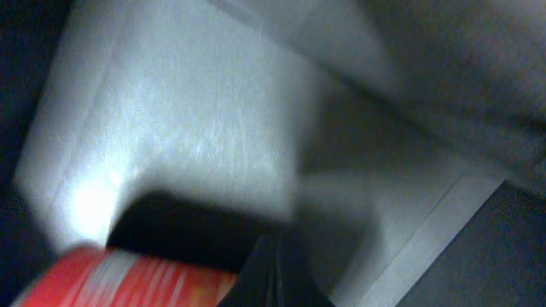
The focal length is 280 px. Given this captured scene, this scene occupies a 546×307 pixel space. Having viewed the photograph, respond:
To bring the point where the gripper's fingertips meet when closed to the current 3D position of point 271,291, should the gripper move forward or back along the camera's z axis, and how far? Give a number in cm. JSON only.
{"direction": "back", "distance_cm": 3.2}

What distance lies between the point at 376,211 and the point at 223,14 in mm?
109

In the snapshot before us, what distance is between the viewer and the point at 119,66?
0.110 metres

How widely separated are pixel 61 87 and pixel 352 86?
119 millimetres

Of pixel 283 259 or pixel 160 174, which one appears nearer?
pixel 283 259

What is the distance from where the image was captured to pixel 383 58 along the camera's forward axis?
112mm

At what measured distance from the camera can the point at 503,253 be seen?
0.140 metres

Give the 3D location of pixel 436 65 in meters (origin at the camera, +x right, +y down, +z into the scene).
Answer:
(0.069, -0.036, 0.114)

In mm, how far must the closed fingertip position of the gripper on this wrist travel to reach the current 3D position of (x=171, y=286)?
41

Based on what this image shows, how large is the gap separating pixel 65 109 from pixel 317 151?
0.108 meters

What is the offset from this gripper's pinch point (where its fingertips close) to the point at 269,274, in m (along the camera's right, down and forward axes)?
(0.000, -0.005, -0.026)

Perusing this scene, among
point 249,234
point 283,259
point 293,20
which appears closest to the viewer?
point 283,259

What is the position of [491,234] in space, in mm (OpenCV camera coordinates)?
(110, 41, 136)

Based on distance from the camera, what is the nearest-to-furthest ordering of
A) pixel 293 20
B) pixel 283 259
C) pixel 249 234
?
pixel 283 259 < pixel 293 20 < pixel 249 234

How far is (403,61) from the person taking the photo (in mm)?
113

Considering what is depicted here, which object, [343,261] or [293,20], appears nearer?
[293,20]

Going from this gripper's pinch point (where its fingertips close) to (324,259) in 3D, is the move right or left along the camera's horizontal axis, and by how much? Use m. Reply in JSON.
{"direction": "right", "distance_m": 0.027}

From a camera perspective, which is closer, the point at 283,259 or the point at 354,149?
the point at 283,259

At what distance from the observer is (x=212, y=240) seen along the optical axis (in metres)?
0.133

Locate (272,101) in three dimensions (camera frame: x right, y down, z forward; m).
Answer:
(0.001, -0.021, 0.115)

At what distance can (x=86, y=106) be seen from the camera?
114mm

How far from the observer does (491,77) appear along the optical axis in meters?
0.116

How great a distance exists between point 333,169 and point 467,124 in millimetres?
62

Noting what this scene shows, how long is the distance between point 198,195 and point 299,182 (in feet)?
0.153

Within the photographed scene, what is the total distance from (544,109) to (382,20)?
0.084 meters

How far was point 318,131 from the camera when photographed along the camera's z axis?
0.120m

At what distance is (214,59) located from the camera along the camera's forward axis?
0.110 meters
